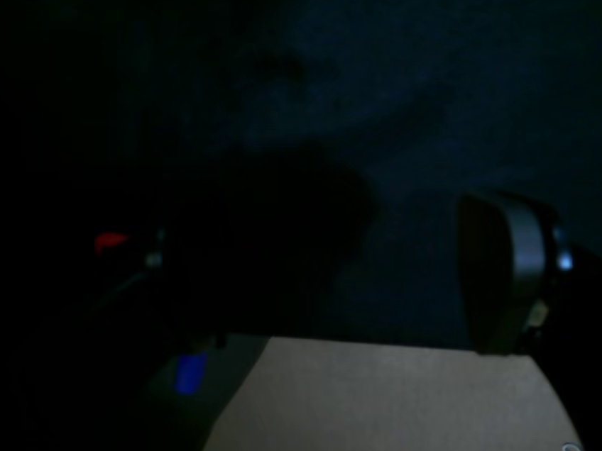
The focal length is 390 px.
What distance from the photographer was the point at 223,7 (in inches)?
5.42

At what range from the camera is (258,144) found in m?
0.15

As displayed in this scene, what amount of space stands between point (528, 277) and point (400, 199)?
0.271 feet

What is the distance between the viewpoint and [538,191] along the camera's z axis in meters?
0.12

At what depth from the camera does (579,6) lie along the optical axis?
0.336 feet

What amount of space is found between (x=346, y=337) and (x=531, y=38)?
0.455 ft

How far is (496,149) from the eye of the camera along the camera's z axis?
0.12 metres

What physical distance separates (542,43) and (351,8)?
6.0cm

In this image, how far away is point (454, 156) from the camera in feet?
0.43

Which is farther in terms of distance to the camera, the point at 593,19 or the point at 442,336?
the point at 442,336

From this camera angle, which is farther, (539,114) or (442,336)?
(442,336)

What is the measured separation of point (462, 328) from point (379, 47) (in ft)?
0.38

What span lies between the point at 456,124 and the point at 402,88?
2.2cm

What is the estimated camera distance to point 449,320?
0.516ft

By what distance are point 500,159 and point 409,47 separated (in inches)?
1.90

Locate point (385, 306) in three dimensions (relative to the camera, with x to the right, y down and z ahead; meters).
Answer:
(0.037, 0.036, 0.164)

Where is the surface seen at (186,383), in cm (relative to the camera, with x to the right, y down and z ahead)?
(-8.1, 11.3, 28.6)

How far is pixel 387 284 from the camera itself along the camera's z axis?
159 mm

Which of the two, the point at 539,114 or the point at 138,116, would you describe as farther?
the point at 138,116

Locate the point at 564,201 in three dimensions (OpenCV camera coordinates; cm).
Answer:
(9.2, -0.8, 12.3)

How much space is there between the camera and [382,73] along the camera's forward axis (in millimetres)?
128
